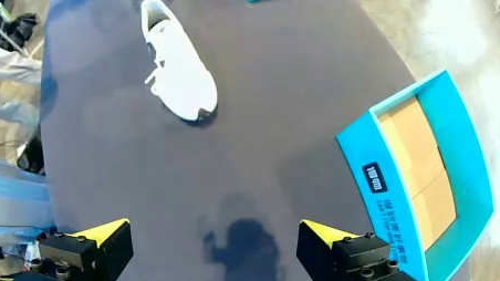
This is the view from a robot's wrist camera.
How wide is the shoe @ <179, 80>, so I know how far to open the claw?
~9.1 cm
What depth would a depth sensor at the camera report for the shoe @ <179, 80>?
~40.8 cm
